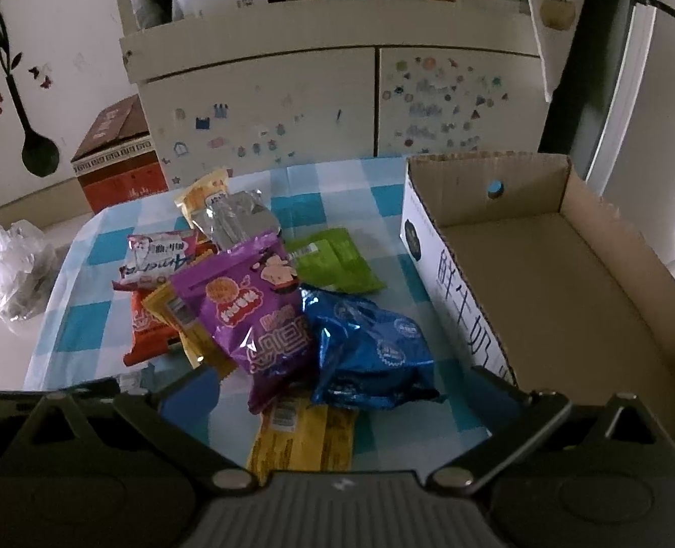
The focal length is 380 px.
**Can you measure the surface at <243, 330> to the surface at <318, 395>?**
7 centimetres

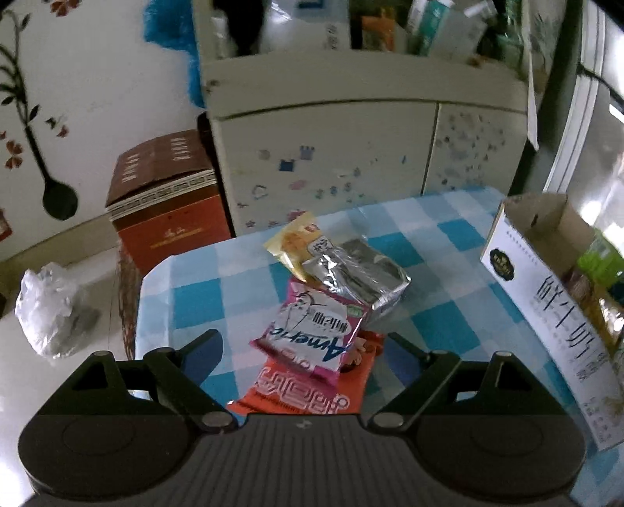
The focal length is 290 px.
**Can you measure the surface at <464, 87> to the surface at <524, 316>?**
29 centimetres

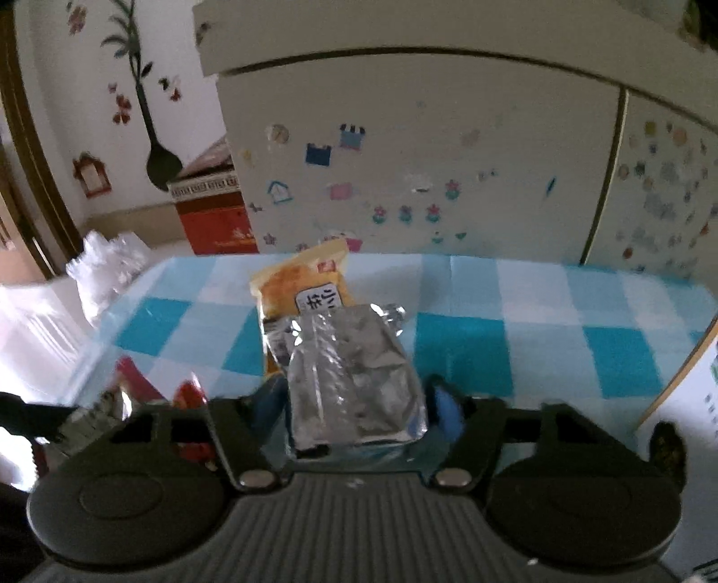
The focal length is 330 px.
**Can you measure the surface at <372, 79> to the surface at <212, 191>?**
33 centimetres

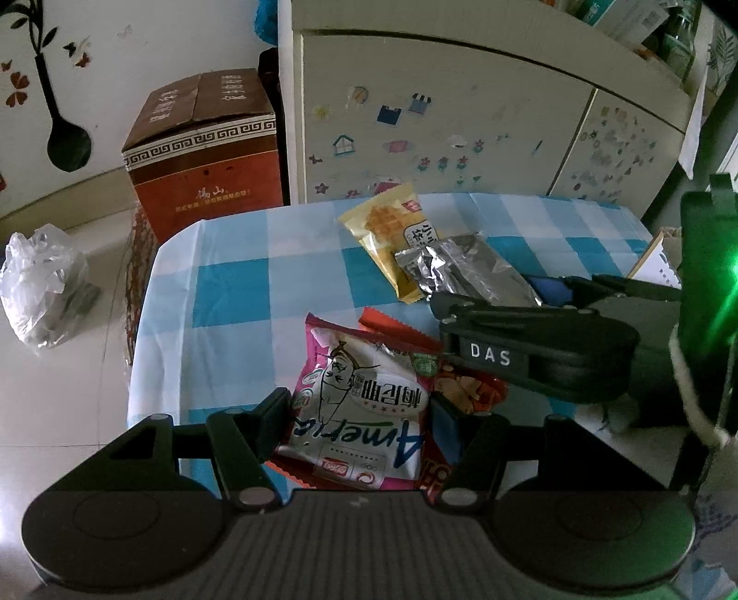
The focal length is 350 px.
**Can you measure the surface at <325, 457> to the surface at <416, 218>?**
18 centimetres

